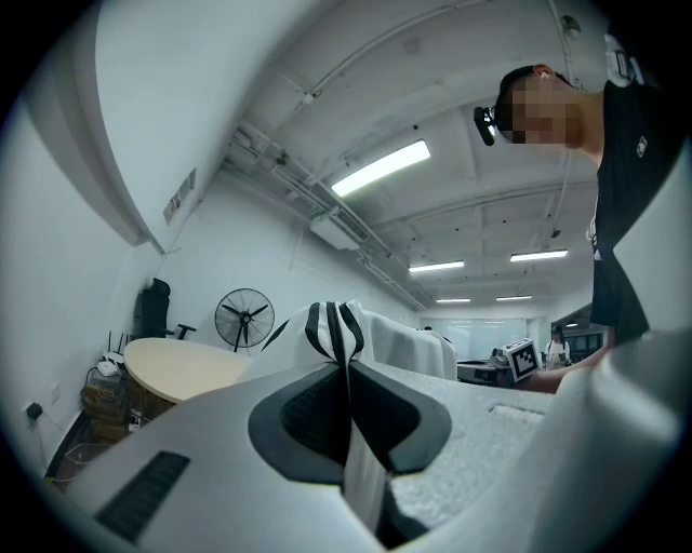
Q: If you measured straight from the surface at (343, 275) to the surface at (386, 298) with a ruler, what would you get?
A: 230 centimeters
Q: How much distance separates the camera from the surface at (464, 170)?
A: 189 centimeters
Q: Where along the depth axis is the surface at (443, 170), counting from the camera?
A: 201 centimeters
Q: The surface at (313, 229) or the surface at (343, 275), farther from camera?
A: The surface at (343, 275)
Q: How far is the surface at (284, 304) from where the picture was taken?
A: 278 centimeters
